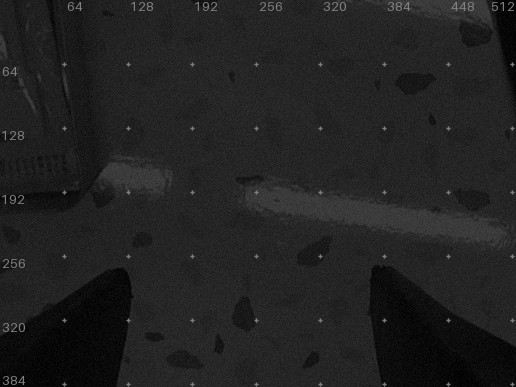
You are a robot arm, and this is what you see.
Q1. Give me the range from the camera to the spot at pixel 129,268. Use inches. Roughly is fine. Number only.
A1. 12

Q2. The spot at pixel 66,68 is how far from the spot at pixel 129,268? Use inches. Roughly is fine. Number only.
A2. 4

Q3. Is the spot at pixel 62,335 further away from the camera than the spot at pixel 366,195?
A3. nope

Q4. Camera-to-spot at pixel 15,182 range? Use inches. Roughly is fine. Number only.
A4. 11

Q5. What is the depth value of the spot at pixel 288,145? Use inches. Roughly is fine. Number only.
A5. 12

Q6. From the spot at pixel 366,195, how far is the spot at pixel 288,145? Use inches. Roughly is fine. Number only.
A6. 2

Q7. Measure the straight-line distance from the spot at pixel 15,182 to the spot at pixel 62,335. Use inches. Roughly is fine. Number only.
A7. 8

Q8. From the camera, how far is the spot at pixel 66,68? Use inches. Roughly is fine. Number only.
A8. 11

